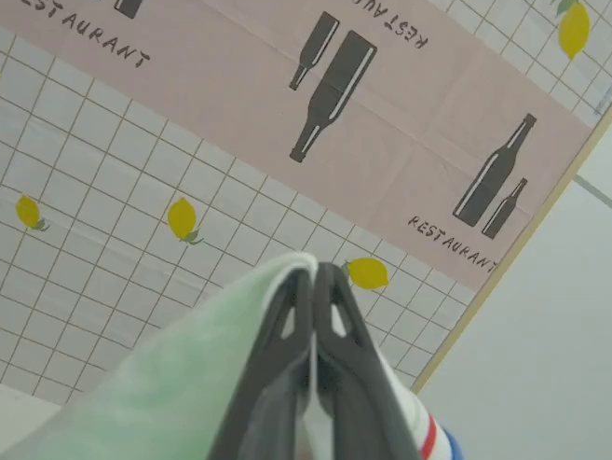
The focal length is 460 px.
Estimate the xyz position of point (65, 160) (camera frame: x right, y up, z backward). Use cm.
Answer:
(-31.1, 9.1, -58.1)

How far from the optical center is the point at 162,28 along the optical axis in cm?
55.9

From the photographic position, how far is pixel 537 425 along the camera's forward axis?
111.8 cm

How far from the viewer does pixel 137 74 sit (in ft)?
1.865

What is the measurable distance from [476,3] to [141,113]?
1.525 ft

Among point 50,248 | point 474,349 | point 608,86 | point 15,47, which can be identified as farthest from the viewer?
point 474,349

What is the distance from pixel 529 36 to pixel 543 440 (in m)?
0.986

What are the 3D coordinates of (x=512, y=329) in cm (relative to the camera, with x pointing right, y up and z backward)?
(46.0, -22.2, -101.7)

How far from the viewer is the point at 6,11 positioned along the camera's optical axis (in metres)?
0.524

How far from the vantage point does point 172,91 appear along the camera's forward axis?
58.1 cm

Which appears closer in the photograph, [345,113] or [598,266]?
[345,113]

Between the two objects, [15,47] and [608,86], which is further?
[608,86]

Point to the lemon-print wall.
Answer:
(9,180)

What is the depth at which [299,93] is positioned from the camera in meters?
0.610

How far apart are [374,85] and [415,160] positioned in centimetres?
12.2

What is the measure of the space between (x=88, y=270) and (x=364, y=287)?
40.5 cm

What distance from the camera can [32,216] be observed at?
0.594 metres

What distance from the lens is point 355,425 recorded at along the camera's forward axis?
0.067 meters
